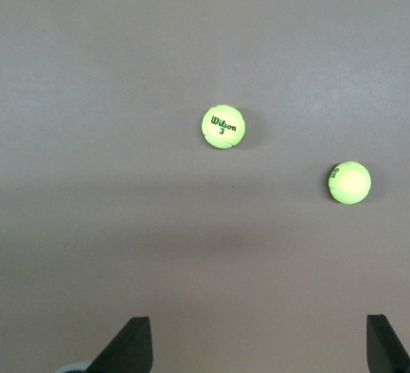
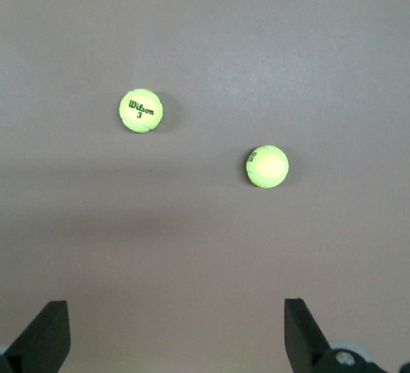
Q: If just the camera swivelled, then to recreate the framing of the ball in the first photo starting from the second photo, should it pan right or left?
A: left
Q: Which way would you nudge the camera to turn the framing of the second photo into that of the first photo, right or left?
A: left
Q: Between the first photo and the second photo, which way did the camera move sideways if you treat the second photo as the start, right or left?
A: left
